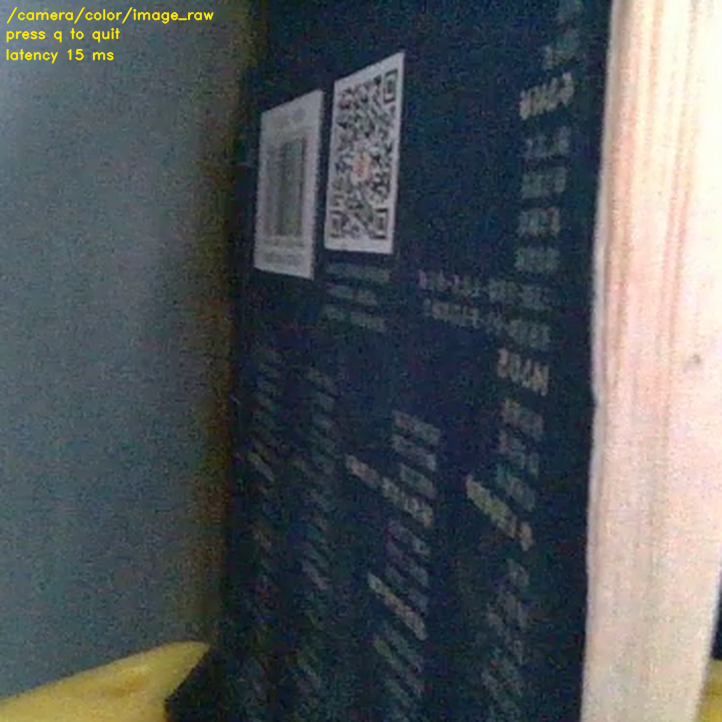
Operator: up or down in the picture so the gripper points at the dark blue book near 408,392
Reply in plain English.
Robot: Shift up, then it points at the dark blue book near 408,392.
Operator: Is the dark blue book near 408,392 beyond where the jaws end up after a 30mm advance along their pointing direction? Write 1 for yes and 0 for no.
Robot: 0
